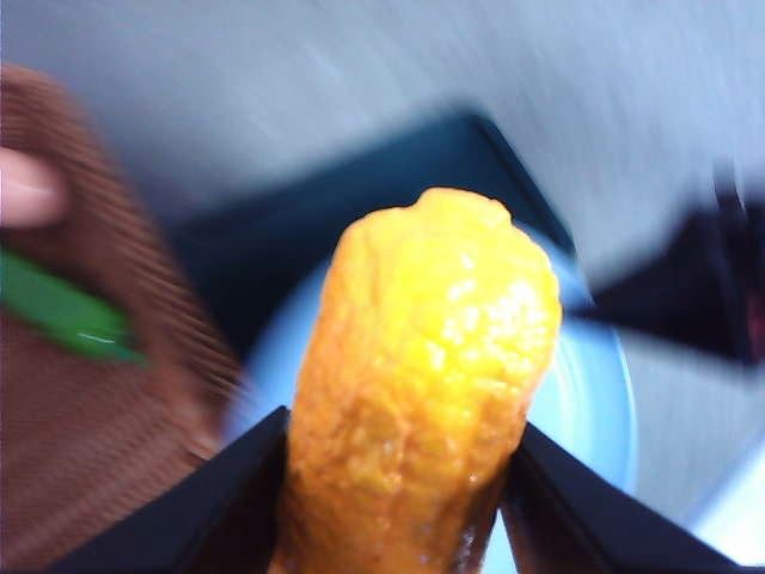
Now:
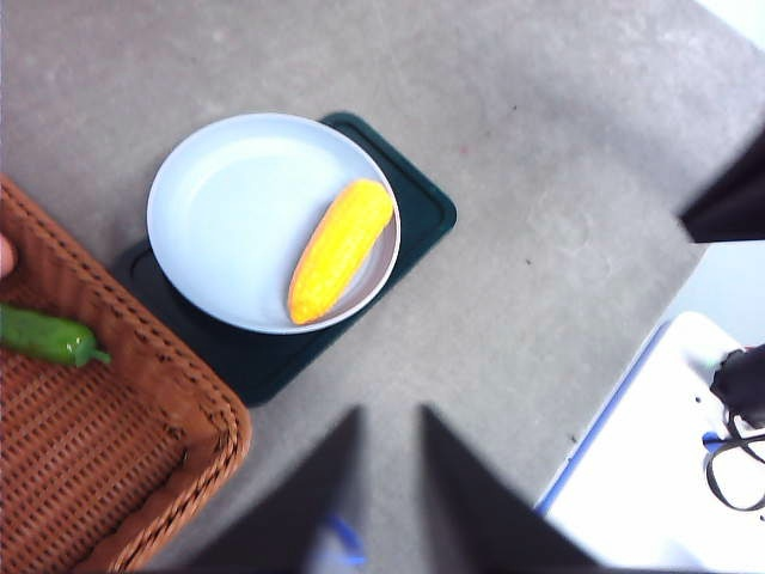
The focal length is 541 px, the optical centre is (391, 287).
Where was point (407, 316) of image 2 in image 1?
hidden
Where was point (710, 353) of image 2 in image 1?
out of view
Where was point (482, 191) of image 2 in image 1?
[604, 232]
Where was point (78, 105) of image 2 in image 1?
[164, 21]
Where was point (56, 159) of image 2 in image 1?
[127, 82]
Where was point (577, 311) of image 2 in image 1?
[684, 401]
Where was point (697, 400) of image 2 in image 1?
out of view
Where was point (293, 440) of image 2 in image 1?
hidden
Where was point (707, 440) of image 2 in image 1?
out of view
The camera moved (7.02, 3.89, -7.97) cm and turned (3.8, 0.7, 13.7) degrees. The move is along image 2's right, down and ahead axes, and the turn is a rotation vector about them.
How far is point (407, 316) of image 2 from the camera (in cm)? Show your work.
In image 1: hidden, so can't triangulate
Depth ~ 47.1 cm
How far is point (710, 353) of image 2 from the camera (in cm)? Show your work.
In image 1: out of view, so can't triangulate
Depth ~ 51.8 cm
